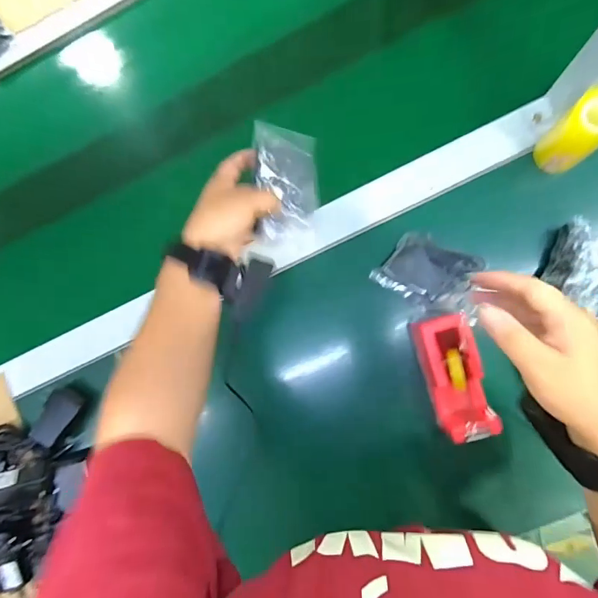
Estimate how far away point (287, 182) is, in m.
0.424
